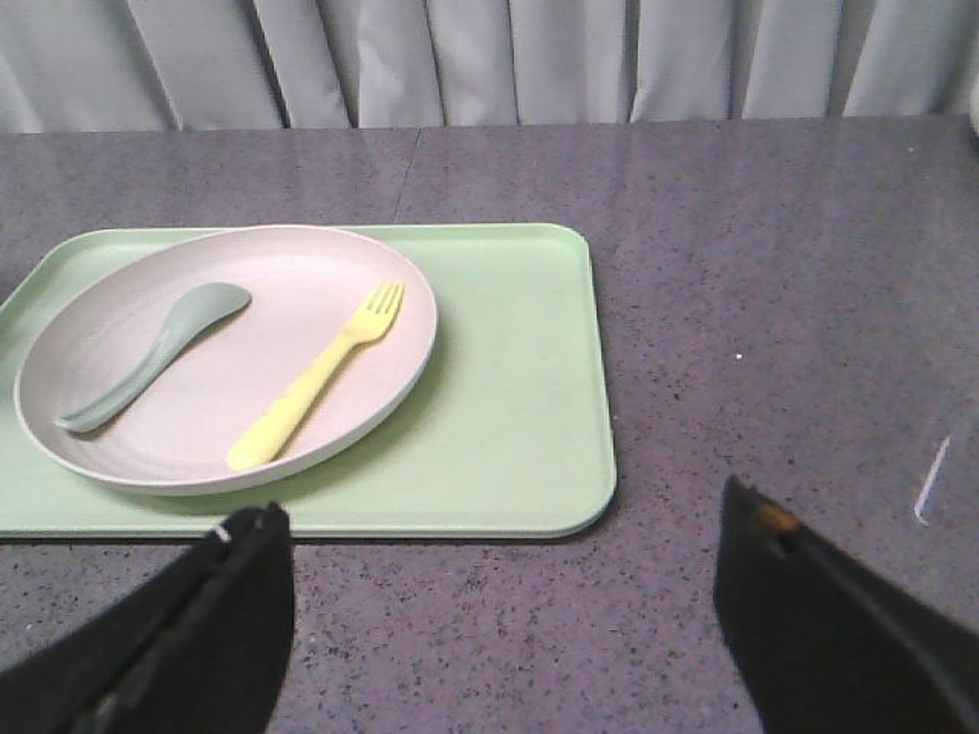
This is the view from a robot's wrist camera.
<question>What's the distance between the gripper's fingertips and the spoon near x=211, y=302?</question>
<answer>39.7 cm from the fingertips.</answer>
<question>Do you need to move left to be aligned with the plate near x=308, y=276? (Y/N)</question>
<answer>Y.</answer>
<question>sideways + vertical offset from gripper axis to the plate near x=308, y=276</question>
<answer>Move 12.4 cm left and 6.0 cm down.</answer>
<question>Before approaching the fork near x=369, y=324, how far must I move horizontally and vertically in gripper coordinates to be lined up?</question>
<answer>Move the gripper 7.7 cm left and 7.8 cm down.</answer>
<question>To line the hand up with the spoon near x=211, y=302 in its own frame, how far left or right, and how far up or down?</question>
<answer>Shift 17.5 cm left and 6.6 cm down.</answer>
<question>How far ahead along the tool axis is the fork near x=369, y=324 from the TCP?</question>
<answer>About 34.1 cm along the axis.</answer>
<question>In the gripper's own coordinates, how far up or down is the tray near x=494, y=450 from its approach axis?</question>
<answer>The TCP, moving up or down in the tool frame to center on the tray near x=494, y=450, needs to go 11.2 cm down.</answer>
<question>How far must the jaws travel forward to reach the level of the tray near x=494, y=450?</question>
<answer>Estimated 24.4 cm.</answer>
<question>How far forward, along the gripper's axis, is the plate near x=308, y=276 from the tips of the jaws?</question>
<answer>Something like 38.9 cm.</answer>
